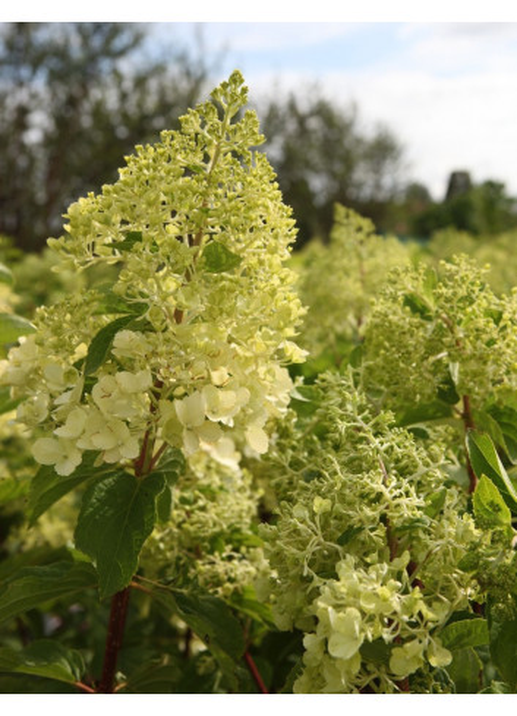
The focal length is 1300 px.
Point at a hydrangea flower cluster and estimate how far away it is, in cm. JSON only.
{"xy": [363, 548], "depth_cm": 68.4}
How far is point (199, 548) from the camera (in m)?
0.88
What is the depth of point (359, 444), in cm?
71.2
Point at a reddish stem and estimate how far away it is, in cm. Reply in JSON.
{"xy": [113, 640], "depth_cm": 80.2}
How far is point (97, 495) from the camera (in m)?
0.75
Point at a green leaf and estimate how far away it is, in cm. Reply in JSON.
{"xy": [117, 526], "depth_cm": 73.0}
